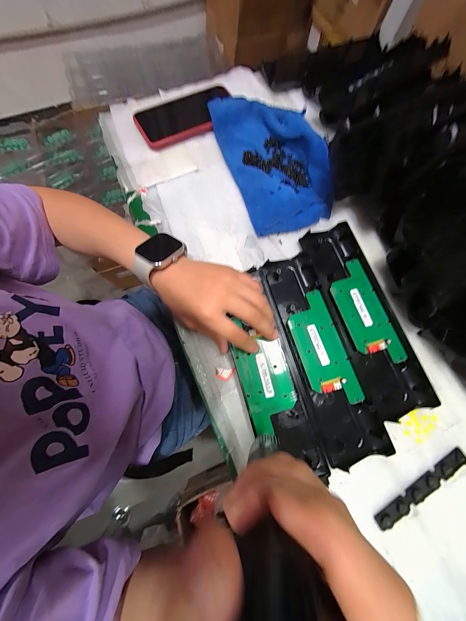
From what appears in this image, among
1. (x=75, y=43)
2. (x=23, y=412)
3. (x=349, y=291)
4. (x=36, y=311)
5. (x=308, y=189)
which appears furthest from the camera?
(x=75, y=43)

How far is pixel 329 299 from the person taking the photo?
0.904 feet

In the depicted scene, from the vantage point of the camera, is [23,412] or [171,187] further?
[171,187]

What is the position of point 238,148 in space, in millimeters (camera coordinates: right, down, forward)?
(8, -257, 339)

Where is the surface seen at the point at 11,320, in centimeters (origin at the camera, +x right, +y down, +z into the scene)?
(-20.6, 0.9, 19.9)

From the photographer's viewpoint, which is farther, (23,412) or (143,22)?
(143,22)

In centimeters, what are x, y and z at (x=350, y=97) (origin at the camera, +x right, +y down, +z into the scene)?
(19.3, -35.0, 35.1)

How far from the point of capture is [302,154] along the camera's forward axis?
328mm

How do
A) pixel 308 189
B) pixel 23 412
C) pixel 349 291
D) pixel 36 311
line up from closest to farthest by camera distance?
pixel 23 412, pixel 36 311, pixel 349 291, pixel 308 189

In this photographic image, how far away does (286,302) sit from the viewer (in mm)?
282

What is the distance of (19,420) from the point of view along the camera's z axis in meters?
0.17

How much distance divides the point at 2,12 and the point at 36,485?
5.331 ft

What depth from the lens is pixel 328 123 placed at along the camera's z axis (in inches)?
14.00

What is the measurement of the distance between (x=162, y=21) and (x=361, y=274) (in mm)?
1551

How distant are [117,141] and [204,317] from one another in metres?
0.34

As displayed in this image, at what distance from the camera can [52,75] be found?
0.96 m

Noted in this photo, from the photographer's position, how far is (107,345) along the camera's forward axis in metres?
0.29

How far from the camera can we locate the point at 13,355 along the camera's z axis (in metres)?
0.19

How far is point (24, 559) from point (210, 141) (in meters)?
0.50

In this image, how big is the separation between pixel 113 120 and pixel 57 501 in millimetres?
496

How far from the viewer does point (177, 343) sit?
0.43 metres

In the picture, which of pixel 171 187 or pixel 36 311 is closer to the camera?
pixel 36 311

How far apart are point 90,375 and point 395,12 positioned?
74.9cm
